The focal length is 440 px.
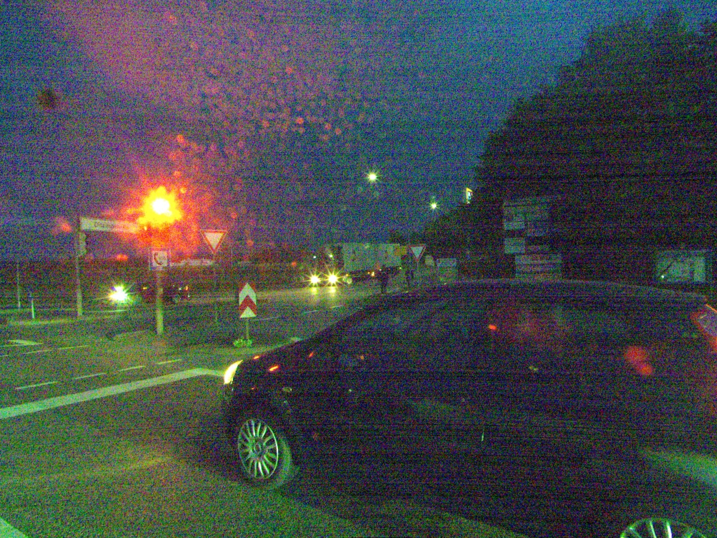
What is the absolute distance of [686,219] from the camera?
19.6 m

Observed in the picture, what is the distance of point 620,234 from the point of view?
18155 millimetres

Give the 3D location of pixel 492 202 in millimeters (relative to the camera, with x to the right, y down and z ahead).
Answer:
(7994, -3803, 25749)

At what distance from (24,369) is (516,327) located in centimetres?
858

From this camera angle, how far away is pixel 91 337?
12.3 meters

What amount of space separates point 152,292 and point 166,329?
13.8 m

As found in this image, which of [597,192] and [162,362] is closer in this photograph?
[162,362]

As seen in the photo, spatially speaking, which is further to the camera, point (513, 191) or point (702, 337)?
point (513, 191)

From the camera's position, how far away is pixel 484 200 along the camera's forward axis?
2661 centimetres

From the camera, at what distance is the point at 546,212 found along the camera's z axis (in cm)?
2398

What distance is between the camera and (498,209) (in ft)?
91.8

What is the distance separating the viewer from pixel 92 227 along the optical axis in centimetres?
1805

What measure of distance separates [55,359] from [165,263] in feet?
13.4

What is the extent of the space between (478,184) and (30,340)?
2290 cm

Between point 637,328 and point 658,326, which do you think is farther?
point 637,328

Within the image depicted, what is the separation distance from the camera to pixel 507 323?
2271 millimetres

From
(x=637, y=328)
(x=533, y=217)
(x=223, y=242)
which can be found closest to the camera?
(x=637, y=328)

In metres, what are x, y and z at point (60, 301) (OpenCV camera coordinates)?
(-19.06, 1.99, 29.24)

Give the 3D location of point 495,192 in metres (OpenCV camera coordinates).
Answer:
(8.13, -4.36, 25.63)

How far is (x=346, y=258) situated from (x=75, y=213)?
2793 cm

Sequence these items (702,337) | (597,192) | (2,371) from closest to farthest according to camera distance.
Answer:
(702,337), (2,371), (597,192)

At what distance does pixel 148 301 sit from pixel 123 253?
1427 centimetres

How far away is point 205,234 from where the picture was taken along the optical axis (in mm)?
13771
